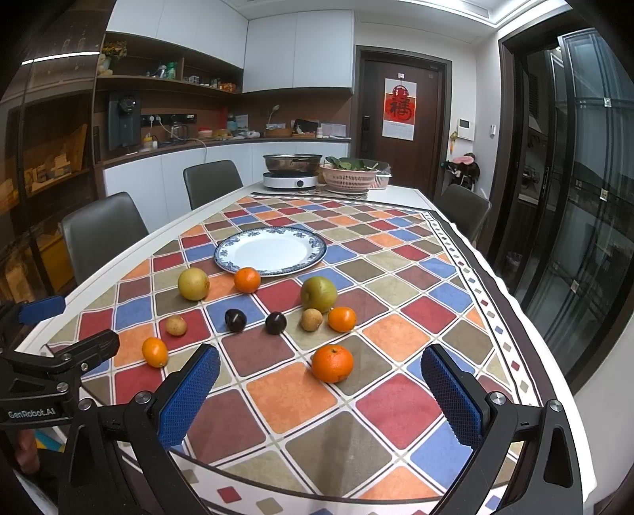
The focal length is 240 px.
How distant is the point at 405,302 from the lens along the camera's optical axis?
0.353 meters

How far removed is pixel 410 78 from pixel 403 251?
246.5cm

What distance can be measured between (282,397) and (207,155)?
5.498 ft

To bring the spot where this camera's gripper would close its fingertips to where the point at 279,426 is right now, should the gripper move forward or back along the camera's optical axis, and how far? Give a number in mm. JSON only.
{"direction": "forward", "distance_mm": 55}

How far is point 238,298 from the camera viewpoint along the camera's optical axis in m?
0.344

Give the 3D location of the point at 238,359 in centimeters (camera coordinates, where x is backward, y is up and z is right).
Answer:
(-24.8, -9.6, -9.1)

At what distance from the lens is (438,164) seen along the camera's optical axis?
2.125 m

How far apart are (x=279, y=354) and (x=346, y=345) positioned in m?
0.079

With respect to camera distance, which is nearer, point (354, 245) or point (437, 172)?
point (354, 245)

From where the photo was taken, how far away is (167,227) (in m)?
0.599

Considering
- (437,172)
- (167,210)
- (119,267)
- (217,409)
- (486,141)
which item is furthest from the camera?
(437,172)

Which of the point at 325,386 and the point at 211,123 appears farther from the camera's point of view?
the point at 211,123

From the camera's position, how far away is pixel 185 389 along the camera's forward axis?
7.4 cm

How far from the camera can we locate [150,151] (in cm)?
91.9

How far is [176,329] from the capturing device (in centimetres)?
25.6

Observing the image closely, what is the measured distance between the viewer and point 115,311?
0.942 ft

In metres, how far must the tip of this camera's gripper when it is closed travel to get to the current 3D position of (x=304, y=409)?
0.117

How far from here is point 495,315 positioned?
32.5 centimetres

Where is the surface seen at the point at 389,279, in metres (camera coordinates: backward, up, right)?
(-0.410, -0.010, 0.118)

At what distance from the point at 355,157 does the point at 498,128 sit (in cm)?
140.3

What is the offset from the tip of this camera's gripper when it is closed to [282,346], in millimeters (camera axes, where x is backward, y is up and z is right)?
(-142, -48, -45)

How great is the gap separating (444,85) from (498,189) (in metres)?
1.224

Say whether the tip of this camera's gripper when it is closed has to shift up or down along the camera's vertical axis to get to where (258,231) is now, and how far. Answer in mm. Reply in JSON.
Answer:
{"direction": "up", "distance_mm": 130}

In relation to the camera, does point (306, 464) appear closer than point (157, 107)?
Yes

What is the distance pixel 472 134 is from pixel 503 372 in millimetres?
2515

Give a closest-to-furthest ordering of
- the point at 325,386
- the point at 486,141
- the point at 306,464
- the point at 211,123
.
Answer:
1. the point at 306,464
2. the point at 325,386
3. the point at 486,141
4. the point at 211,123

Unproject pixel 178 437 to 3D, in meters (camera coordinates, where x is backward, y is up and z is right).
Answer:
(-0.061, -0.059, -0.051)
